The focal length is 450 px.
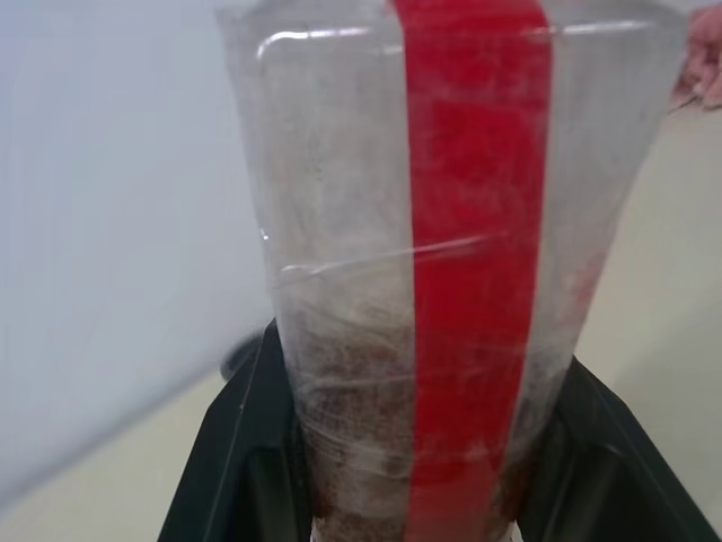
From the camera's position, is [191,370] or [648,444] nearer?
[648,444]

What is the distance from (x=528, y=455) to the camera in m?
0.065

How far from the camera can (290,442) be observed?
58mm

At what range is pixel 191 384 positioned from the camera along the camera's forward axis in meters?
0.468

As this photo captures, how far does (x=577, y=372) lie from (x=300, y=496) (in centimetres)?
4.5

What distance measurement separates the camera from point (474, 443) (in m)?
0.061

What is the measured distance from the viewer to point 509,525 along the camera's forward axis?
6.5 centimetres

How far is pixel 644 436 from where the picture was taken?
0.205ft

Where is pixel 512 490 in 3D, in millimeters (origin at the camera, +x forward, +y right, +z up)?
(66, 22, -32)

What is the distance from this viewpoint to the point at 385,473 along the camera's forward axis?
0.060 meters

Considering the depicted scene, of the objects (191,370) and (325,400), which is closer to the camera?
(325,400)

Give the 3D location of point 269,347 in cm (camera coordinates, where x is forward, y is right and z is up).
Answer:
(7.1, -1.5, -1.2)

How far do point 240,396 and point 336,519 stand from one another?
0.92 inches

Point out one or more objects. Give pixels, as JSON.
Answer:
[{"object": "bottle", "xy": [452, 226]}]

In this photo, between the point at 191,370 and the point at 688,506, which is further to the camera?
the point at 191,370

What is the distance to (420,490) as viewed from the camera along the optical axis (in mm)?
61
